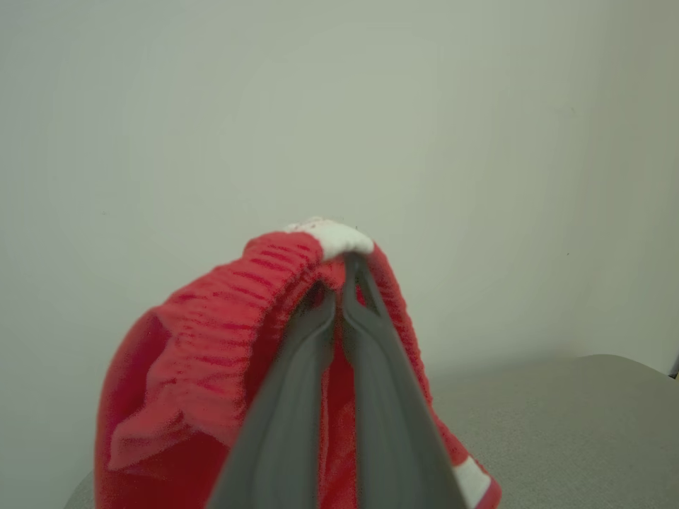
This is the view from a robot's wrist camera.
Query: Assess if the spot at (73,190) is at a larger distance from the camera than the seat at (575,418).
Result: No
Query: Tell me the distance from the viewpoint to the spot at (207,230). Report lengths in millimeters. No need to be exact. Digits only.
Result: 447
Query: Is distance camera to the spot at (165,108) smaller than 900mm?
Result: Yes
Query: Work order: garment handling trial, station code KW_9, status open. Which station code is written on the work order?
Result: KW_9
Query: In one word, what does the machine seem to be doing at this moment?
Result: Grasping
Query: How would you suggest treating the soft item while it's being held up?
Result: Grip gently, avoid snagging it
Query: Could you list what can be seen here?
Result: Red and white fabric, dark gripper fingers, grey rounded surface, pale wall
